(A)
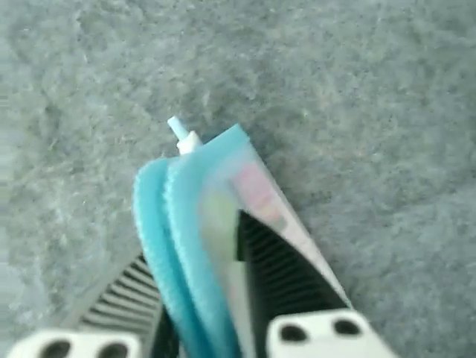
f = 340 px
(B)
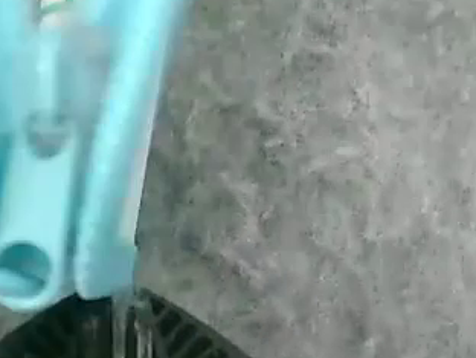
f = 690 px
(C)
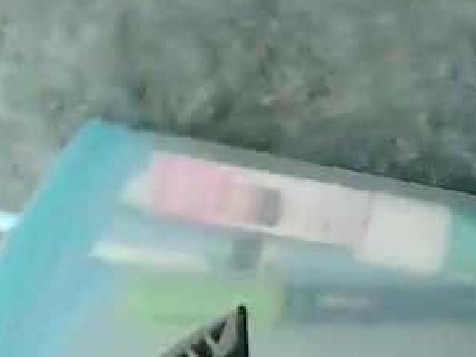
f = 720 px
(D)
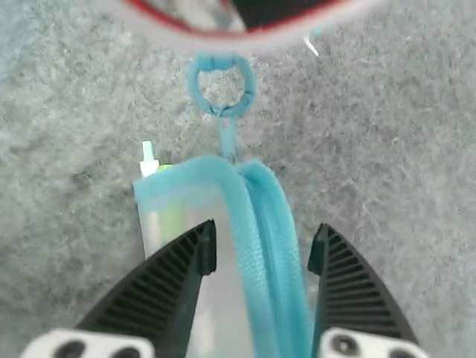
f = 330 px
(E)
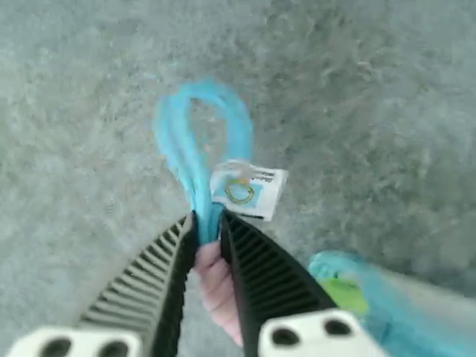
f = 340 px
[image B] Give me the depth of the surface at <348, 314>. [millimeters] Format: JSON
{"answer_mm": 210}
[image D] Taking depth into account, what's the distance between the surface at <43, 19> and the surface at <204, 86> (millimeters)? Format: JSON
{"answer_mm": 104}
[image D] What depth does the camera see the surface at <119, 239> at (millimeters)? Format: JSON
{"answer_mm": 204}
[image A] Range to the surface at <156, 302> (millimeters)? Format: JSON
{"answer_mm": 87}
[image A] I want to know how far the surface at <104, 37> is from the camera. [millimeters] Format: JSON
{"answer_mm": 165}
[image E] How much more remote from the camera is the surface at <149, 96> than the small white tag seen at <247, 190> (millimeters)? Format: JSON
{"answer_mm": 63}
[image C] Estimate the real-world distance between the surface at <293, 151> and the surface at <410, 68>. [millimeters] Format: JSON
{"answer_mm": 41}
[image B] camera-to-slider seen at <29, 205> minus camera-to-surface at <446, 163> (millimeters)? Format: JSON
{"answer_mm": -124}
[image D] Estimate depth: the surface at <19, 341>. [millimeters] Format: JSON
{"answer_mm": 188}
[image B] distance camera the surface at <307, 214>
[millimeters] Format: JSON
{"answer_mm": 211}
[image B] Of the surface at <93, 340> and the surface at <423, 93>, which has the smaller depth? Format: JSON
{"answer": "surface at <93, 340>"}
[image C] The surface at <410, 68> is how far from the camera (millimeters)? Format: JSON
{"answer_mm": 202}
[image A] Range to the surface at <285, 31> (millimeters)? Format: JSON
{"answer_mm": 168}
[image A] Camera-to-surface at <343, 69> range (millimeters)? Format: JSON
{"answer_mm": 171}
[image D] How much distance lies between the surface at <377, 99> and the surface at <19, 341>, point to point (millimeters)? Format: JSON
{"answer_mm": 287}
